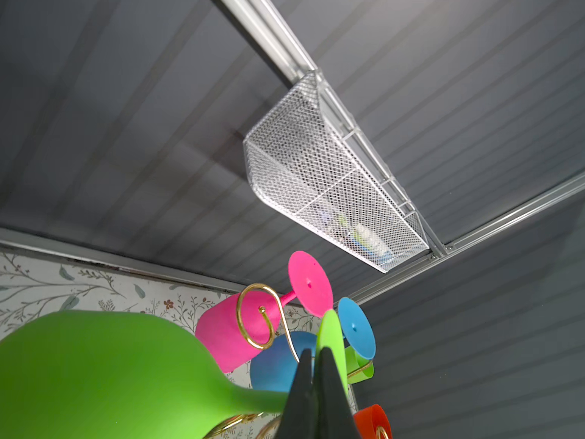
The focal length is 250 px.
Input: What's the camera's distance to the surface at (556, 285)?
Output: 62.6 centimeters
Input: Could you check if the surface at (535, 418) is closer to the camera than 100 centimeters?
Output: yes
Input: the camera and the surface at (577, 31) more than 60 centimeters apart?
Output: no
Input: So how far away from us is the surface at (343, 244) in this picture?
Output: 40.4 centimeters
Input: What is the true 3D distance from the surface at (535, 418) to the surface at (343, 244)?
Output: 68.9 centimeters
Input: Can you tell if the surface at (216, 422) is closer to the camera than the surface at (145, 214)?
Output: yes
